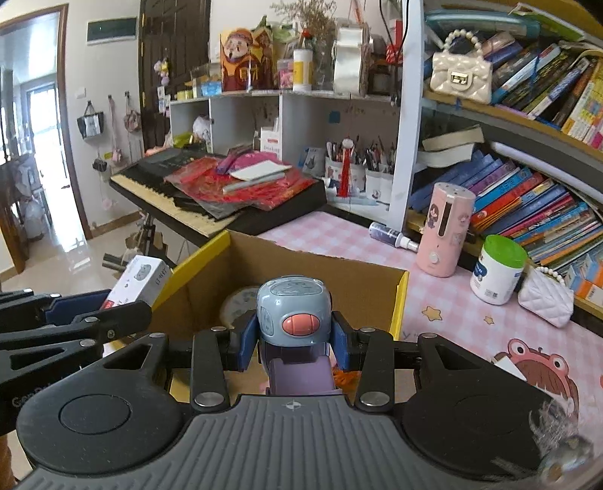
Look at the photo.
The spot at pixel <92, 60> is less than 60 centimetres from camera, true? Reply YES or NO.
NO
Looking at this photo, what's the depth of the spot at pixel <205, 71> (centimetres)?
Roughly 101.2 centimetres from the viewpoint.
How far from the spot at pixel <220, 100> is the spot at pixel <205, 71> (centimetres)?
Somewhere around 18.1 centimetres.
